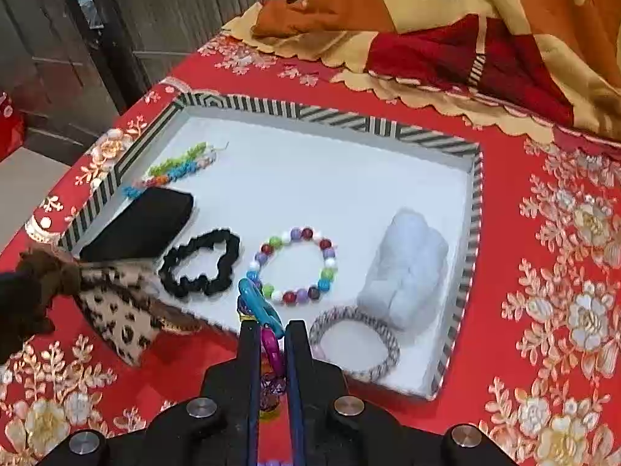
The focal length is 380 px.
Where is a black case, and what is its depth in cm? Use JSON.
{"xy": [141, 234], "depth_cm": 30.0}
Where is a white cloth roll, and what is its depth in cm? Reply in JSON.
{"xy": [408, 280], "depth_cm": 23.1}
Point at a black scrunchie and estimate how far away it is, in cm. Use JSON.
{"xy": [202, 264], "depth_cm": 31.1}
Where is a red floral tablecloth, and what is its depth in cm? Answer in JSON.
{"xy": [567, 292], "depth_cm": 23.8}
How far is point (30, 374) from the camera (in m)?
0.278
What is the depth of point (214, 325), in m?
0.244
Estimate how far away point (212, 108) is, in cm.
40.9
